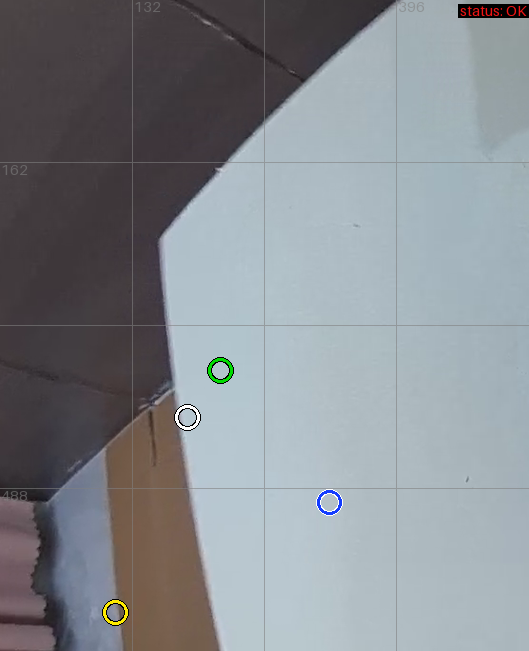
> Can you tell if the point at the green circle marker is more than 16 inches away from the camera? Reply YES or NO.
NO.
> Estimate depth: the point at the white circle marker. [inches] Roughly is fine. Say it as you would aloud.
Eleven inches.
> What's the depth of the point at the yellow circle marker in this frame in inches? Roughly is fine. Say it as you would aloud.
Forty-six inches.
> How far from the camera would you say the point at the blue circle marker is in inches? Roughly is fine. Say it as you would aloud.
Seven inches.
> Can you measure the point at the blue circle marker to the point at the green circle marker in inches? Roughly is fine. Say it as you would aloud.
Four inches.
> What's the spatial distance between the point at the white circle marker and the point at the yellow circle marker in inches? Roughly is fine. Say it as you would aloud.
Forty-four inches.
